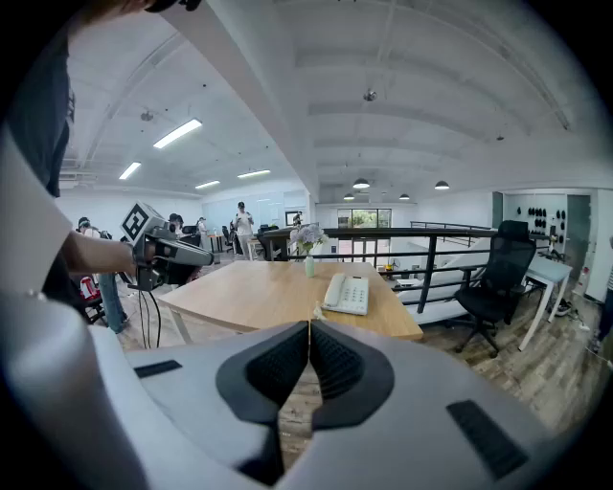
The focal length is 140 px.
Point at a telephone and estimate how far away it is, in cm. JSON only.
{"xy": [348, 293], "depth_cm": 55.6}
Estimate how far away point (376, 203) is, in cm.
630.2
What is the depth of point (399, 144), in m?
3.31
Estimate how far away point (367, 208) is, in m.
6.46
